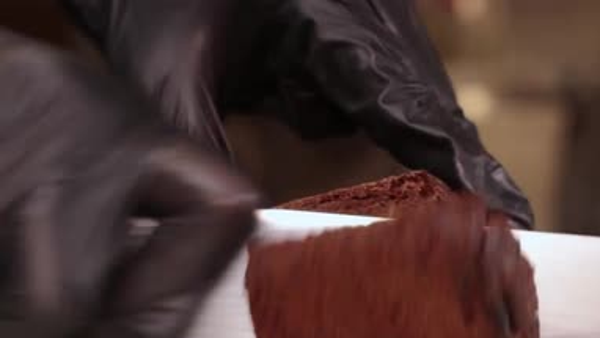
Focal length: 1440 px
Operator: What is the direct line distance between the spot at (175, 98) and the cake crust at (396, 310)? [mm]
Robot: approximately 146 mm
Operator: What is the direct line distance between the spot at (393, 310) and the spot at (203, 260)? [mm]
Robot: approximately 53 mm
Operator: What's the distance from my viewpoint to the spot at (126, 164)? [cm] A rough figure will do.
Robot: approximately 38 cm
